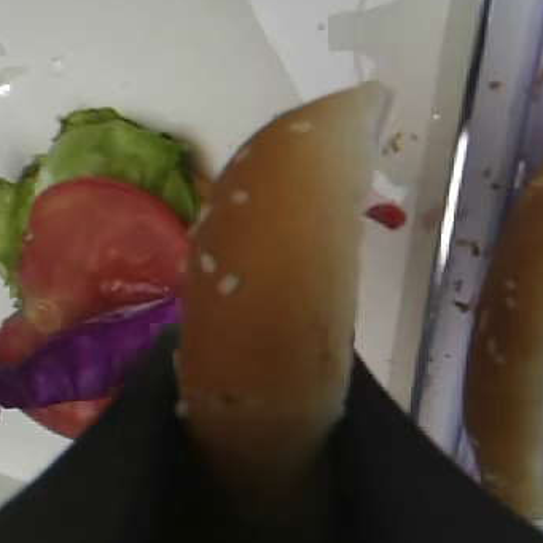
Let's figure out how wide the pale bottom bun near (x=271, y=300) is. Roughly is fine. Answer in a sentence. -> The pale bottom bun near (x=271, y=300) is approximately 2 cm in width.
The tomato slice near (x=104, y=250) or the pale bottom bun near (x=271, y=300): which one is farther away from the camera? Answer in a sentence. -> Of the tomato slice near (x=104, y=250) and the pale bottom bun near (x=271, y=300), the more remote from the camera is the tomato slice.
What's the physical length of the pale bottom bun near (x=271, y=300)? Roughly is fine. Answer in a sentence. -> The span of the pale bottom bun near (x=271, y=300) along its longest direction is 5 cm.
